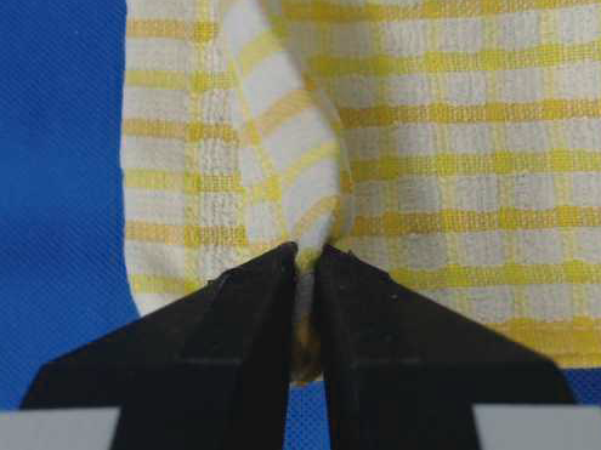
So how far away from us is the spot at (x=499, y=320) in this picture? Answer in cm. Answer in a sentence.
Seen from the camera, the spot at (x=499, y=320) lies at a depth of 18.9cm.
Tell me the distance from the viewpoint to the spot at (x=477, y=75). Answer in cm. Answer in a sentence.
The spot at (x=477, y=75) is at a depth of 19.7cm.
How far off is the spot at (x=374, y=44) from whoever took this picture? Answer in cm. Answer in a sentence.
The spot at (x=374, y=44) lies at roughly 20.0cm from the camera.
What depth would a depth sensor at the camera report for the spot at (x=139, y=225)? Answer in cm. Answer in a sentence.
The photo places the spot at (x=139, y=225) at a depth of 20.1cm.
